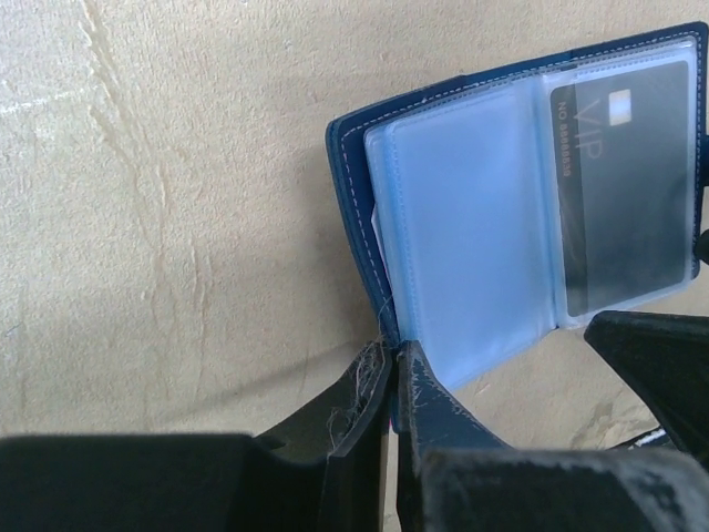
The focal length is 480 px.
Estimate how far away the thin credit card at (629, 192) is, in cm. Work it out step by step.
Physical size ≈ 8.2 cm
Opposite edges: (619, 74), (638, 296)
Apparent size = √((638 - 619)² + (296 - 74)²) = 223 px
Distance = focal length × physical size / apparent size = 480 × 8.2 / 223 = 17.7 cm
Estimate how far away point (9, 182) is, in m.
0.114
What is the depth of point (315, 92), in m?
0.136
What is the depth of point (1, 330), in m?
0.122
